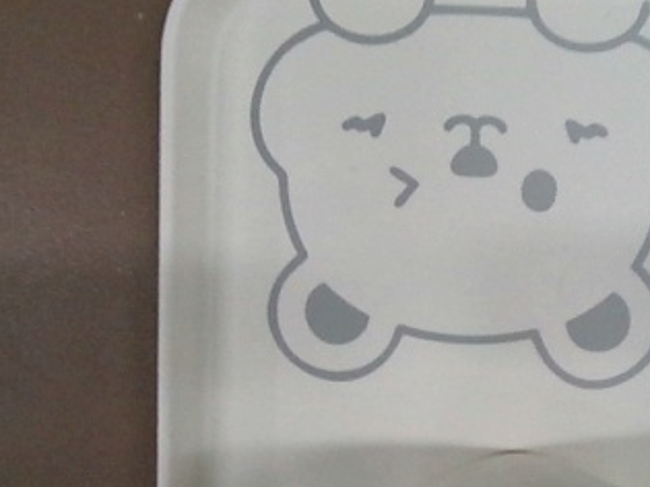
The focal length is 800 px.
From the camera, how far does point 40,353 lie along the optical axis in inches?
7.88

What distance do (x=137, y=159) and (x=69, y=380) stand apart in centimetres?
5.6

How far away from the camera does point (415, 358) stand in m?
0.188

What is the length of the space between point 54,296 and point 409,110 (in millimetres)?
96

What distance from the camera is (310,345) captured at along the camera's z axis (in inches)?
7.49

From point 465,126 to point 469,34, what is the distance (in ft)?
0.070

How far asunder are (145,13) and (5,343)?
0.086m

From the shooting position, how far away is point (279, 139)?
19.2cm

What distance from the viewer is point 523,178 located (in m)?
0.186

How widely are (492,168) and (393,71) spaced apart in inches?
1.26

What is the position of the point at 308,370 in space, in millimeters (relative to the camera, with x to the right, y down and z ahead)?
(-4, 30, 190)

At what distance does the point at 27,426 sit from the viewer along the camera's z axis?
200mm

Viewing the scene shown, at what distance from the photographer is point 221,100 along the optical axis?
0.635 feet

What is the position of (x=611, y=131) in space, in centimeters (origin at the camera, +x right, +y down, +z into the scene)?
(6.7, -2.6, 18.4)

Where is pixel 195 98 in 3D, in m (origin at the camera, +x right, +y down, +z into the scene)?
(-0.029, -0.033, 0.191)

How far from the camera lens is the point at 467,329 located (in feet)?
0.612

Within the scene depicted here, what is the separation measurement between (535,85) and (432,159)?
0.029 m

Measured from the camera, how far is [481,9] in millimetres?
188
